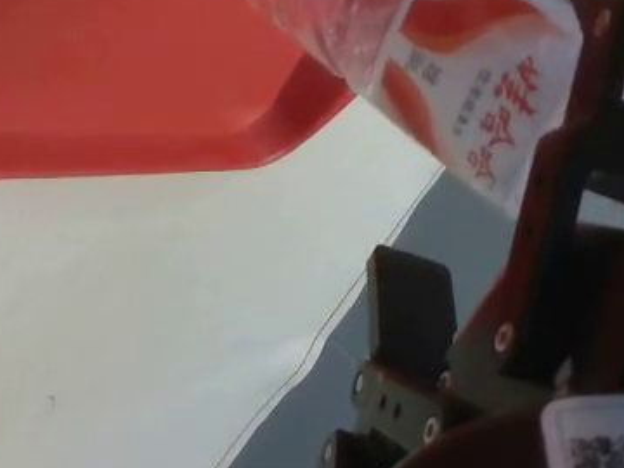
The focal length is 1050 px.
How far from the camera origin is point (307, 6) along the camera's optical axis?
11.32 inches

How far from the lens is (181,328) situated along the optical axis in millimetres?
574

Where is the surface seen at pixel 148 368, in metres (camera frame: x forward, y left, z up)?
(0.577, 0.089, -0.073)

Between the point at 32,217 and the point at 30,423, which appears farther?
the point at 30,423

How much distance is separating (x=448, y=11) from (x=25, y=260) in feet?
0.762

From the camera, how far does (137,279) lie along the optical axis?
50.2 centimetres

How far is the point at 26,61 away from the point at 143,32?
4.8 cm

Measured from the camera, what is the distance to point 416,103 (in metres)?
0.271

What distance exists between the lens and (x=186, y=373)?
0.623m

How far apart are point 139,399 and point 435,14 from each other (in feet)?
1.282

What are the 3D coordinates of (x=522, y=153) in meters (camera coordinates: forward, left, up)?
(0.252, -0.051, 0.019)

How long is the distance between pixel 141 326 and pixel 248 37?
7.04 inches

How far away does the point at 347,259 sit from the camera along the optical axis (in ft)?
2.263

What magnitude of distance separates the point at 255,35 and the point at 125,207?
0.091 metres

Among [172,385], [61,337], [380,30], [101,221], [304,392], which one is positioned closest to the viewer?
[380,30]

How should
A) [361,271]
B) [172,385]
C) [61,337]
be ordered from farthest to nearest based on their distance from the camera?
1. [361,271]
2. [172,385]
3. [61,337]

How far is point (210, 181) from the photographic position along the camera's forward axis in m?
0.489

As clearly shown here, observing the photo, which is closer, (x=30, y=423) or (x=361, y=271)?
(x=30, y=423)

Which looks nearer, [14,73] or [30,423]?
[14,73]

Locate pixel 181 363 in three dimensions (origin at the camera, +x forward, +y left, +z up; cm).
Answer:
(60.5, 7.5, -7.4)

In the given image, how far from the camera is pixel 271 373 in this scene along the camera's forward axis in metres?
0.733

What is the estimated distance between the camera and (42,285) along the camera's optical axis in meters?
0.445

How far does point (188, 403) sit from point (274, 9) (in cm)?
39.9
